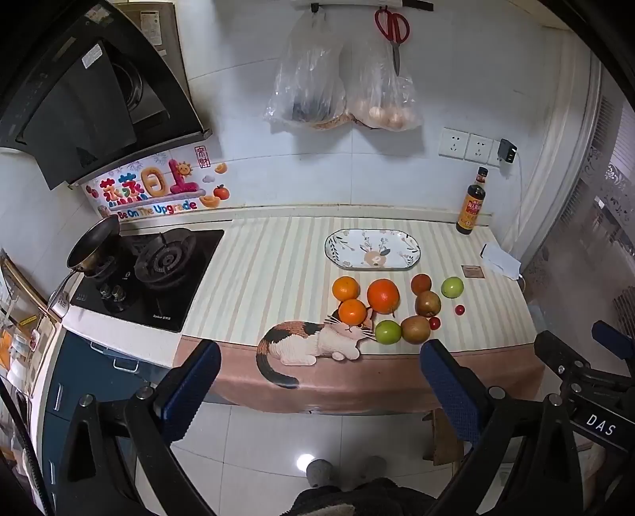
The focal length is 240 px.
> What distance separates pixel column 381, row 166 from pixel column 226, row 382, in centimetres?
Pixel column 381, row 166 and pixel column 226, row 382 are 71.0 cm apart.
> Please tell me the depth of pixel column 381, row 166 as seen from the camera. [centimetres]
From the viewpoint of this photo, pixel column 381, row 166 is 66.7 cm away.
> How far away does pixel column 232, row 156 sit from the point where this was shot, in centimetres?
Pixel column 232, row 156 is at a depth of 66.3 cm.
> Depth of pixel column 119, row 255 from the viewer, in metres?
The distance between the lens and pixel column 119, row 255 is 0.733 m.
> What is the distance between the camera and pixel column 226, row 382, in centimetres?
Seen from the camera, pixel column 226, row 382 lies at a depth of 48.1 cm.
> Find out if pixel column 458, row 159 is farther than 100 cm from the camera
No.
